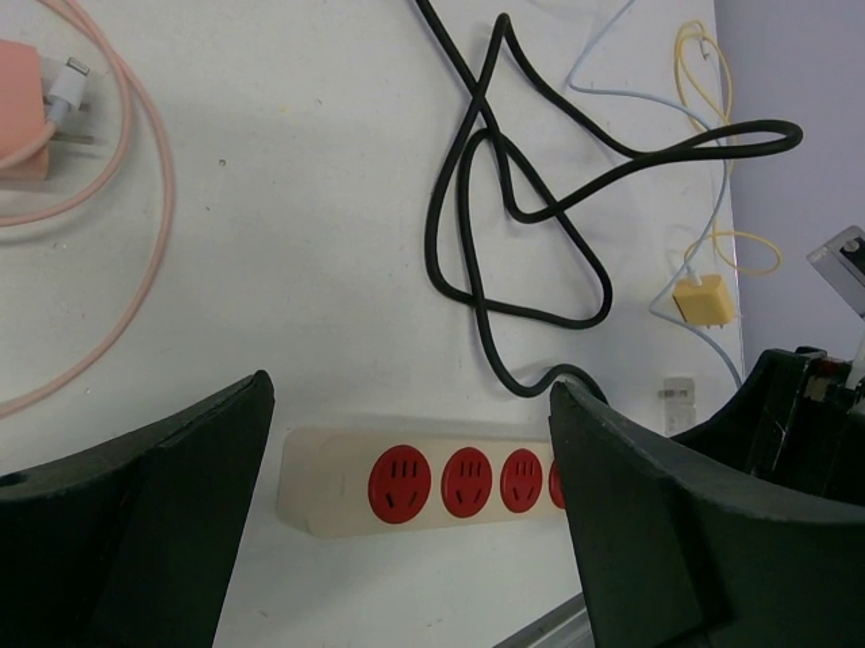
camera range to the power strip at (x=349, y=482): 23.7 cm
the power strip at (x=349, y=482) left or right of hand: left
